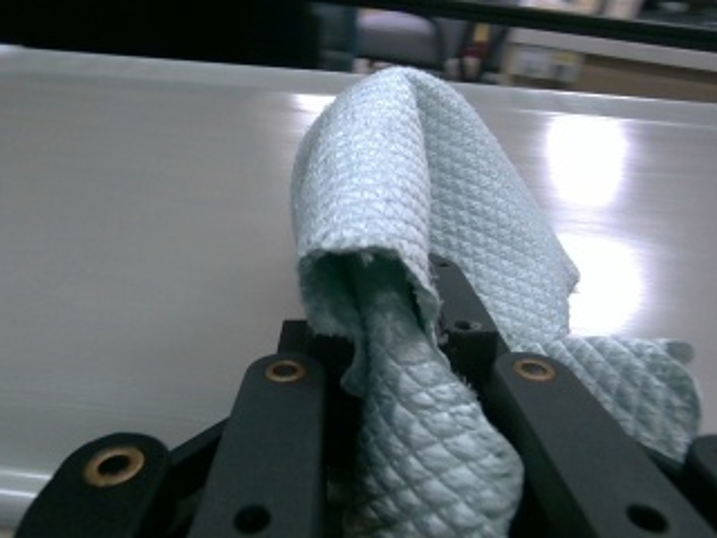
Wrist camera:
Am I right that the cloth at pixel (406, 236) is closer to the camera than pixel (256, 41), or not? Yes.
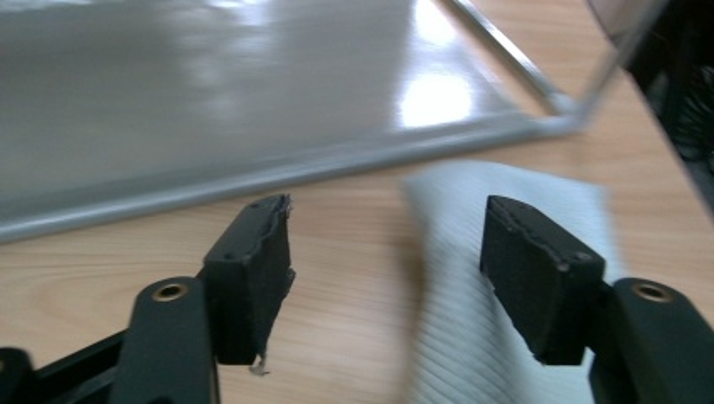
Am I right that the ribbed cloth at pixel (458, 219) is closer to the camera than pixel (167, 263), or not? Yes.
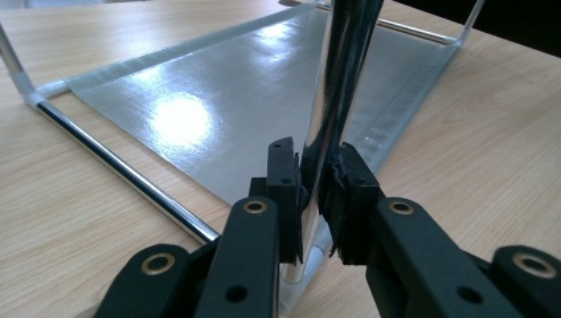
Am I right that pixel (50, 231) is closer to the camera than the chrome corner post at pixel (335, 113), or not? No.
